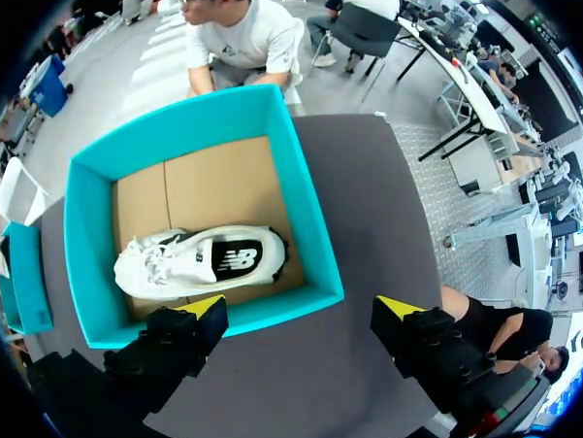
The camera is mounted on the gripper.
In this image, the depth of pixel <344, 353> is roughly 32 cm.
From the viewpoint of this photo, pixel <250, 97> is 26 cm away.
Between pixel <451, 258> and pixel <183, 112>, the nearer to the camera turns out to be pixel <183, 112>.
